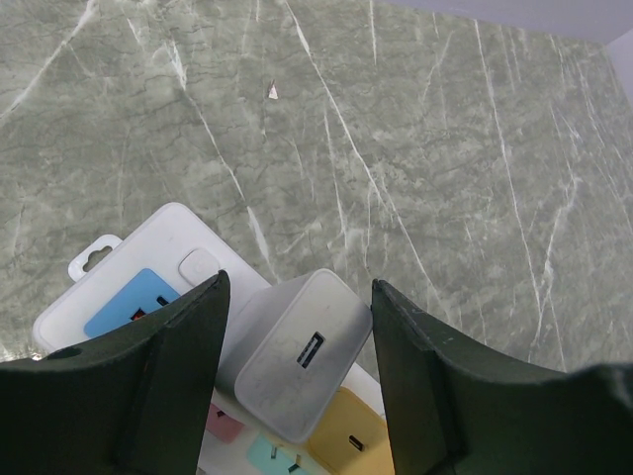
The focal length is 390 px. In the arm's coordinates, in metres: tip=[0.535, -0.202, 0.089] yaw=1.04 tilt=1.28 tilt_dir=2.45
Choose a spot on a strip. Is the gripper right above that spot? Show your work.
Strip: at (163, 247)
Where the gripper would land: (299, 286)
Gap right in the picture ≈ -0.047 m
Gap up in the picture ≈ 0.020 m
Picture right, in the arm's axes = (cos(yaw), sin(yaw)) = (cos(1.04), sin(1.04)) = (0.506, 0.862)
Picture up, in the arm's axes = (-sin(yaw), cos(yaw)) = (-0.862, 0.506)
Move = gap right × picture right + gap up × picture up = -0.047 × (0.506, 0.862) + 0.020 × (-0.862, 0.506) = (-0.041, -0.030) m
Target = tip + move = (0.535, -0.202) + (-0.041, -0.030) = (0.494, -0.232) m
Distance to move = √((-0.041)² + (-0.030)²) = 0.051 m
Lined up (within 0.02 m)? 0.051 ≥ 0.02, so no
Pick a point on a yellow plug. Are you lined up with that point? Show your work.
Yellow plug: at (348, 435)
Where the gripper would land: (299, 286)
Gap right in the picture ≈ 0.027 m
Gap up in the picture ≈ -0.055 m
Picture right, in the arm's axes = (cos(yaw), sin(yaw)) = (cos(1.04), sin(1.04)) = (0.506, 0.862)
Picture up, in the arm's axes = (-sin(yaw), cos(yaw)) = (-0.862, 0.506)
Move = gap right × picture right + gap up × picture up = 0.027 × (0.506, 0.862) + (-0.055) × (-0.862, 0.506) = (0.061, -0.005) m
Target = tip + move = (0.535, -0.202) + (0.061, -0.005) = (0.596, -0.207) m
Distance to move = √(0.061² + (-0.005)²) = 0.061 m
Lined up (within 0.02 m)? 0.061 ≥ 0.02, so no
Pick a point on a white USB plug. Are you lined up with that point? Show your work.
White USB plug: at (292, 362)
Where the gripper would land: (299, 286)
Gap right in the picture ≈ -0.008 m
Gap up in the picture ≈ -0.029 m
Picture right, in the arm's axes = (cos(yaw), sin(yaw)) = (cos(1.04), sin(1.04)) = (0.506, 0.862)
Picture up, in the arm's axes = (-sin(yaw), cos(yaw)) = (-0.862, 0.506)
Move = gap right × picture right + gap up × picture up = -0.008 × (0.506, 0.862) + (-0.029) × (-0.862, 0.506) = (0.021, -0.022) m
Target = tip + move = (0.535, -0.202) + (0.021, -0.022) = (0.556, -0.224) m
Distance to move = √(0.021² + (-0.022)²) = 0.030 m
Lined up (within 0.02 m)? 0.030 ≥ 0.02, so no
